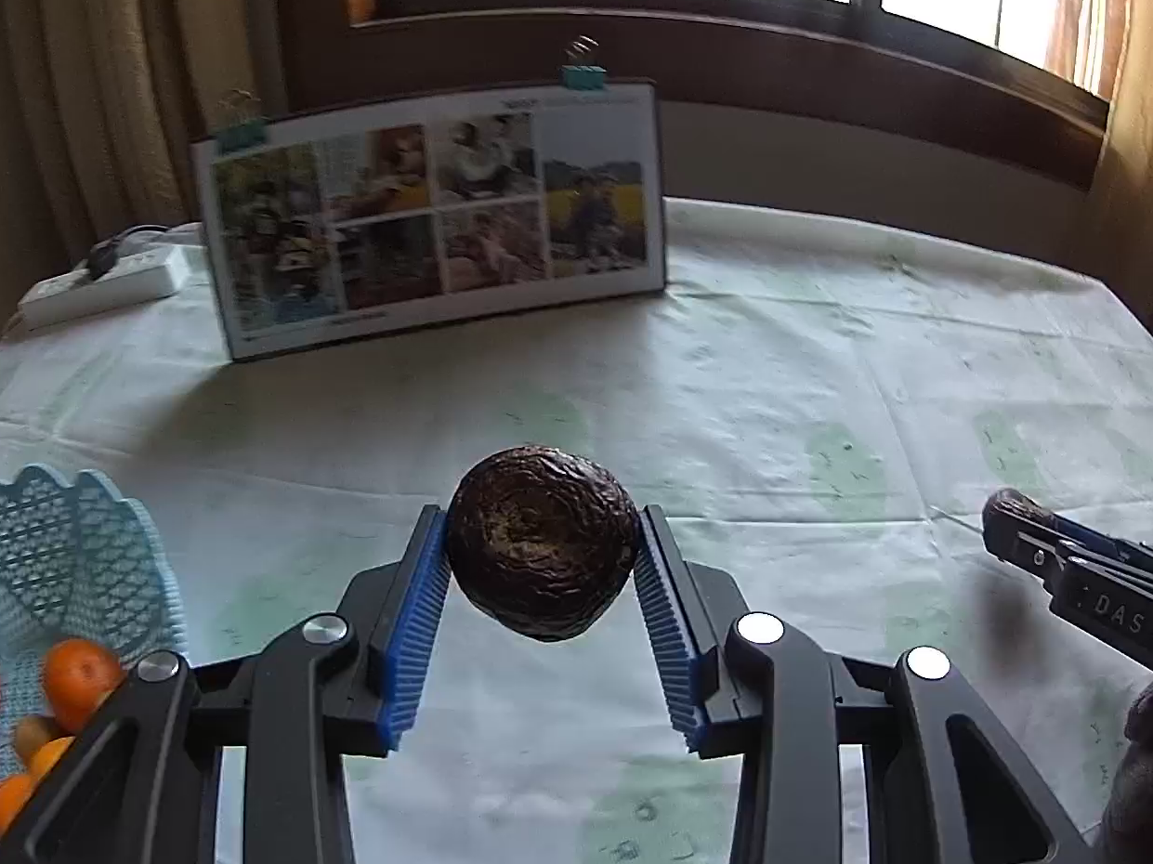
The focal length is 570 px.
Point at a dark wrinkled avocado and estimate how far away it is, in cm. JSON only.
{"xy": [541, 527], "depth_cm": 11.1}
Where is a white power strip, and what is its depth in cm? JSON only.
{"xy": [149, 275], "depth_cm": 39.1}
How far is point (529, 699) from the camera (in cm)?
17.6
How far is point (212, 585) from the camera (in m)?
0.205
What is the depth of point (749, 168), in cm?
66.6
